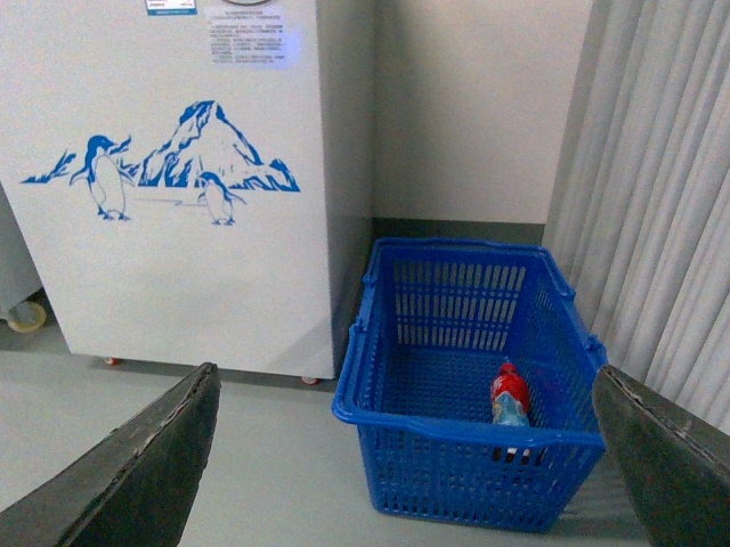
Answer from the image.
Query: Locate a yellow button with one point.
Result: I don't see a yellow button.
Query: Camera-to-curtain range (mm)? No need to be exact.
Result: 602 mm
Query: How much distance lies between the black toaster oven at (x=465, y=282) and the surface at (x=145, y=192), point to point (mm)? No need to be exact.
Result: I can't find the black toaster oven in this picture.
